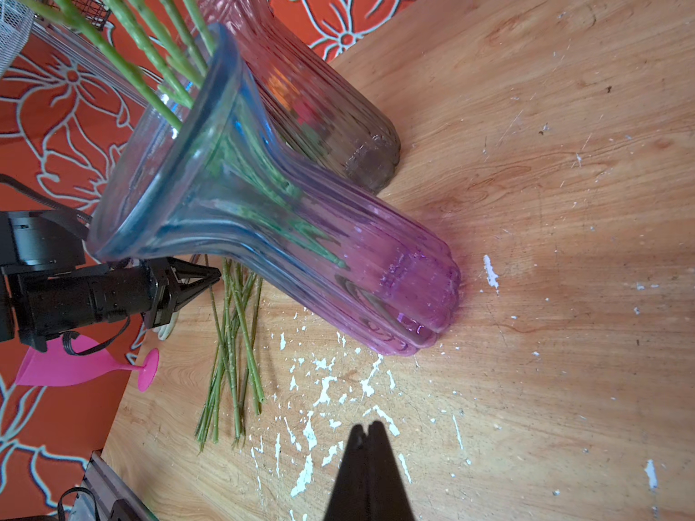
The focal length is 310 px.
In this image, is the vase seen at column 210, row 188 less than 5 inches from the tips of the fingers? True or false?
true

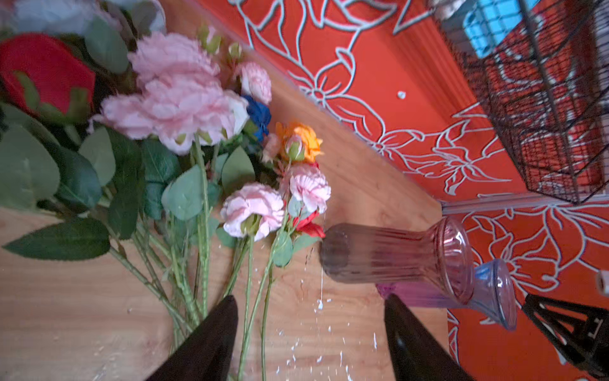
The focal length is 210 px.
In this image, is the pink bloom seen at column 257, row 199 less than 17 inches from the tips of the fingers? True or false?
true

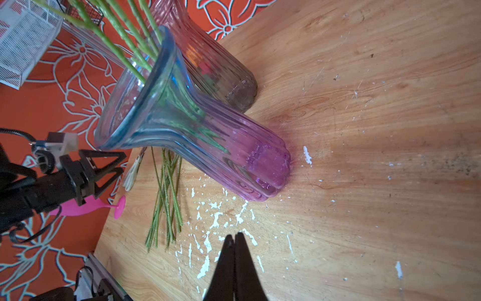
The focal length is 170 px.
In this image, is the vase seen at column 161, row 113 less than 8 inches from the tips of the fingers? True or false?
true

